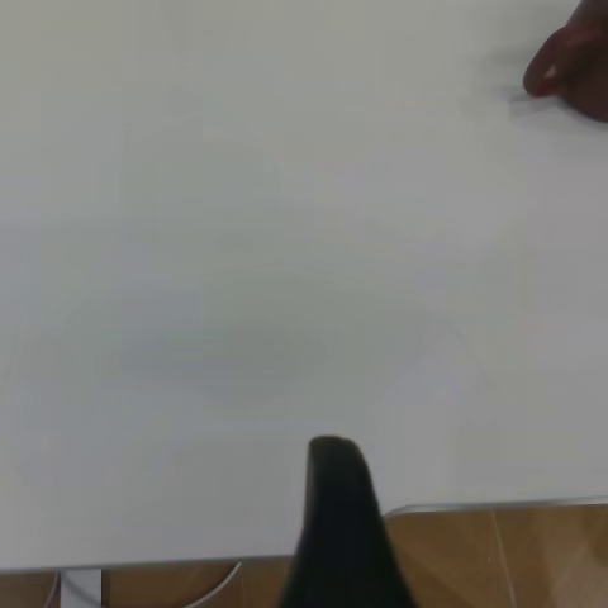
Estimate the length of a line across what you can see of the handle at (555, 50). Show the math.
True size ≈ 2.4 cm
Edges: (544, 42), (571, 63)
Size in pixels = √((571 - 544)² + (63 - 42)²) = 34 px
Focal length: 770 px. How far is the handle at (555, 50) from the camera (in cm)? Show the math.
Depth = focal length × true size / size in pixels = 770 × 2.4 / 34 = 54.4 cm
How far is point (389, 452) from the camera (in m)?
0.449
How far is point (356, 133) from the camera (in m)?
0.554
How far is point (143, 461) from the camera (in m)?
0.450
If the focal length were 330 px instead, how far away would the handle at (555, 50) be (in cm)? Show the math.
Depth = focal length × true size / size in pixels = 330 × 2.4 / 34 = 23.3 cm
